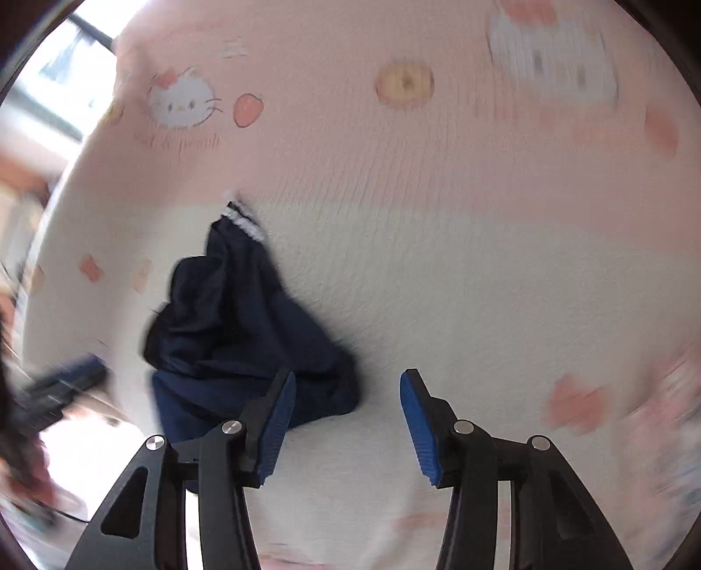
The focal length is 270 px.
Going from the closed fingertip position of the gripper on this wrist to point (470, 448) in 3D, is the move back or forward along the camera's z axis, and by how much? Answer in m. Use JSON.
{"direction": "back", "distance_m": 0.068}

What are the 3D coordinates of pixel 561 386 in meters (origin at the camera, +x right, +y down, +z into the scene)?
(0.141, 0.057, 0.127)

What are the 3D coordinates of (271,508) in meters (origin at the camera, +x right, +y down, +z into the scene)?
(-0.066, 0.183, 0.176)

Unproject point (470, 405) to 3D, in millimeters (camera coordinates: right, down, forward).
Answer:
(80, 68, 150)

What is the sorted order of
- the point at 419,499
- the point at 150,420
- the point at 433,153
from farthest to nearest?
the point at 150,420 > the point at 433,153 > the point at 419,499

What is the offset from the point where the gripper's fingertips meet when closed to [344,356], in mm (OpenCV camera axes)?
(-3, 5, 64)

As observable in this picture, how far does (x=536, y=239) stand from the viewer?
159mm

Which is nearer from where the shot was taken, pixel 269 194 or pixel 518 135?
pixel 518 135

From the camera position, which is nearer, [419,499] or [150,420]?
[419,499]

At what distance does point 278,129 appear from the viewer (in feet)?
1.023

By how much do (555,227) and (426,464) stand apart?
0.191 metres

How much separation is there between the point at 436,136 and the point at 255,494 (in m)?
0.373

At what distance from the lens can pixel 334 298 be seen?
211mm

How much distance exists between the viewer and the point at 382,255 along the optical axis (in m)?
0.205

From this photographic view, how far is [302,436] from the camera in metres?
0.190

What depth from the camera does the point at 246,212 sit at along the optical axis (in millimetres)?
287

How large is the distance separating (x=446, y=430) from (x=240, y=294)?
0.659 ft

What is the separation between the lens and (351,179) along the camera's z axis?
0.238m

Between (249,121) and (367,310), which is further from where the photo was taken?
(249,121)

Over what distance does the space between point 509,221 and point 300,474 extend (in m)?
0.254

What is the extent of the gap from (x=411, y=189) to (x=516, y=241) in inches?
3.82

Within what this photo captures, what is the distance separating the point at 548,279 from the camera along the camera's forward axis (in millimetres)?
149

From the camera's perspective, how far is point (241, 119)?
0.342 metres

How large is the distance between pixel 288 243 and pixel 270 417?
0.192m

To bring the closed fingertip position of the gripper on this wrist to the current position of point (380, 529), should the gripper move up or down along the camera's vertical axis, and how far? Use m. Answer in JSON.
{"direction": "down", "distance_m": 0.131}

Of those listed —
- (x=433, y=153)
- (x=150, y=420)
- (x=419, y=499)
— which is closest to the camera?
(x=419, y=499)

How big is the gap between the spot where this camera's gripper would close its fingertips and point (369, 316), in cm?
7.2
